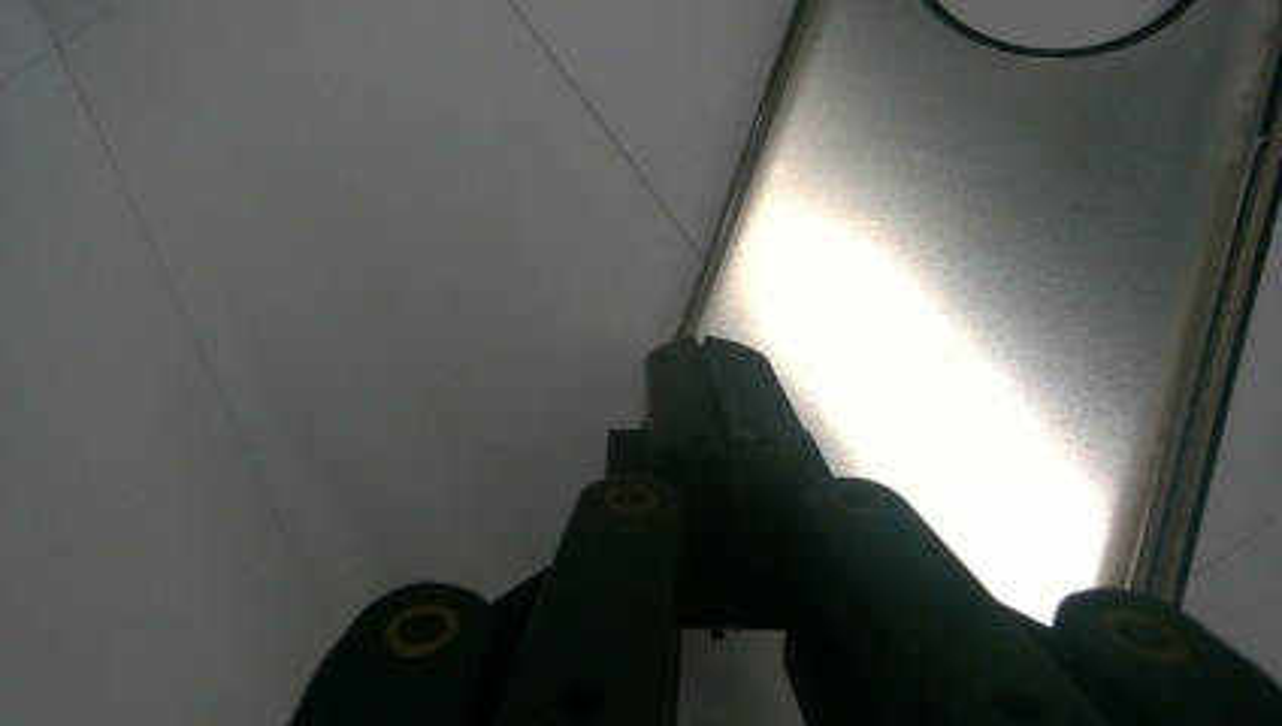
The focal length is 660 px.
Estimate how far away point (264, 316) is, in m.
0.131
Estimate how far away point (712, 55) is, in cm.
12.8
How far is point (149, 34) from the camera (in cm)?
15.0
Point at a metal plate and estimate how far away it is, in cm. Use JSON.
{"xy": [981, 264], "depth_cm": 11.2}
